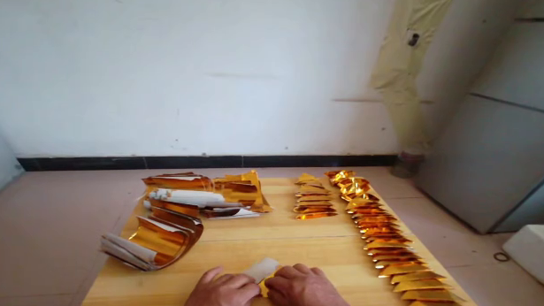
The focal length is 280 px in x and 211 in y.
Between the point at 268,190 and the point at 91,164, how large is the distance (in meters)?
1.616

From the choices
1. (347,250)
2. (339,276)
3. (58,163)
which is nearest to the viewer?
(339,276)

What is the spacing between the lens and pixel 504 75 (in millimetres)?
1287

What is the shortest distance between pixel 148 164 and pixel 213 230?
1.459 meters

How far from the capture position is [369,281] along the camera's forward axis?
417 mm

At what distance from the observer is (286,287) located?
346 mm

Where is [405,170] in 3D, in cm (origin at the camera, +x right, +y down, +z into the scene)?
(95.3, 16.5, 198.4)

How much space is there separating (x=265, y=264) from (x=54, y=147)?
184.3 centimetres

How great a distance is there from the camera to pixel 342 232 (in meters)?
0.546

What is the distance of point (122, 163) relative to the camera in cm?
182.9

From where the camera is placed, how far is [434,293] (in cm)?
39.2

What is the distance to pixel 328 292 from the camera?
13.36 inches

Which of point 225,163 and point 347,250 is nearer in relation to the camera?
point 347,250

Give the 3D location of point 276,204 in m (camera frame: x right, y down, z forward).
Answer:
(0.013, 0.160, 0.638)

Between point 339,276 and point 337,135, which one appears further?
point 337,135

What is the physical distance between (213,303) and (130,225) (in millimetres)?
319

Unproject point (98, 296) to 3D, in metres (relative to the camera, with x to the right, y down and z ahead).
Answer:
(-0.265, 0.288, 0.375)

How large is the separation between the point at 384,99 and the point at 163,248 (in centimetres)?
167.8

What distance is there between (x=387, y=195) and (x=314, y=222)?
1.202 metres

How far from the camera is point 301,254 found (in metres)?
0.479

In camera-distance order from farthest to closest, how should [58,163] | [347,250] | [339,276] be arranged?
1. [58,163]
2. [347,250]
3. [339,276]

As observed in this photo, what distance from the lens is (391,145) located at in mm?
1917

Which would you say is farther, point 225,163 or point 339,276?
point 225,163
